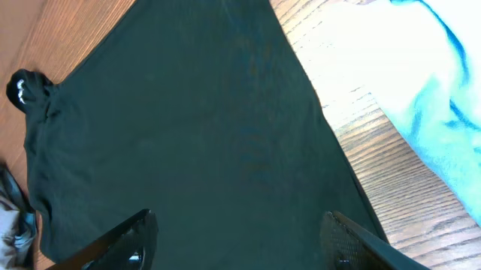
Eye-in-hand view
1. Left/right offset of the fabric seen at 413,61 with respect to the end effector (mm)? Count right as positive.
128
2. Left or right: which way must the jaws travel to line up with the black cloth seen at 179,130?
left
3. how much up/down does the arm need to go, in the tool frame, to face the fabric seen at 413,61 straight on
In mm, please. Count down as positive.
-46
4. Need depth of the black cloth seen at 179,130 from the camera. In mm, please.
325
5. In gripper-forward terms, how far away is the fabric seen at 413,61 from the tips (mm)?
113
